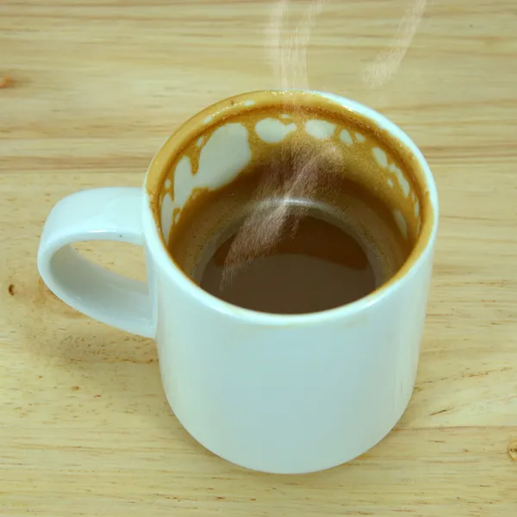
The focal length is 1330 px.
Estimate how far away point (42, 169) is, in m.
0.491
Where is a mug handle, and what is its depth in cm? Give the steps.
Location: (86, 273)
Opposite edges: (79, 192), (117, 327)
Apparent span = sqrt((117 - 79)^2 + (327 - 192)^2) = 140 px
True span: about 4.2 cm
Depth = focal length * true span / apparent span = 1330 * 4.2 / 140 = 39.9 cm
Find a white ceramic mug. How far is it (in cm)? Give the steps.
Location: (234, 345)
Opposite edges: (86, 190), (393, 425)
Apparent span = sqrt((393 - 86)^2 + (425 - 190)^2) = 387 px
True span: about 11.0 cm
Depth = focal length * true span / apparent span = 1330 * 11.0 / 387 = 37.8 cm
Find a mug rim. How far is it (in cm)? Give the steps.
Location: (314, 316)
Opposite edges: (146, 231), (438, 210)
Apparent span = sqrt((438 - 146)^2 + (231 - 210)^2) = 293 px
True span: about 8.0 cm
Depth = focal length * true span / apparent span = 1330 * 8.0 / 293 = 36.3 cm
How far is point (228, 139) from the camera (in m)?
0.417
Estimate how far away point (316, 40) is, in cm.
53.3
